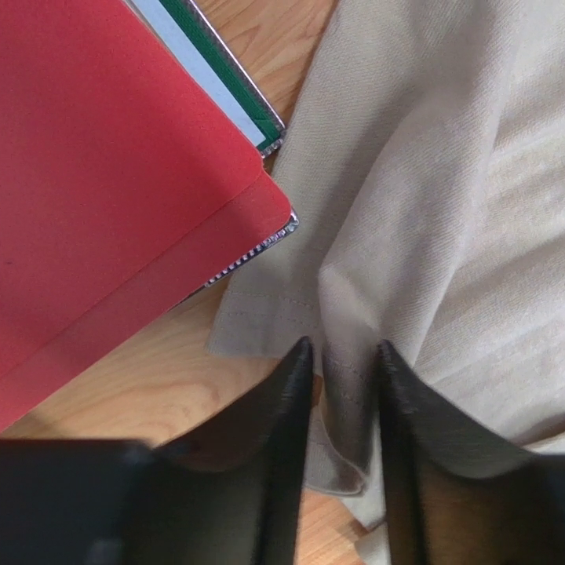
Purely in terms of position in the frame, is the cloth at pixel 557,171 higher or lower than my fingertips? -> The cloth at pixel 557,171 is higher in the frame.
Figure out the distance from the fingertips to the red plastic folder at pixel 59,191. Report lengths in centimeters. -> It measures 8.5 cm.
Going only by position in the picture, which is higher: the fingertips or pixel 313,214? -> Pixel 313,214 is higher in the picture.
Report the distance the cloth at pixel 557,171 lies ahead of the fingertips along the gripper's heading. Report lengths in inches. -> Still 2.0 in.
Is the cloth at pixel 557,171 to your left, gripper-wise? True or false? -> false
